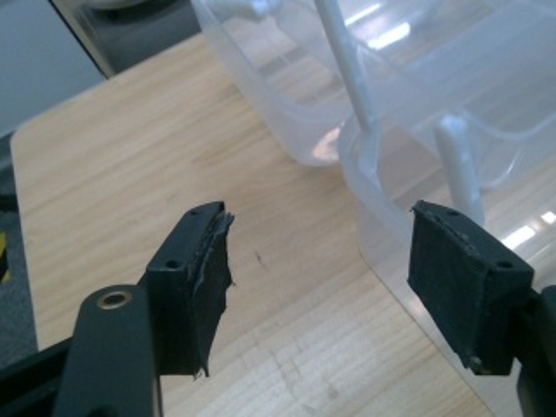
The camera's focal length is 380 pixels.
| the point at 25,228 camera depth (cm) | 33.3 |
| Euclidean distance the point at 365,160 to the point at 25,228 (cm) | 31.2 |
| distance the point at 237,160 to the point at 141,87 (cm) | 16.6 |
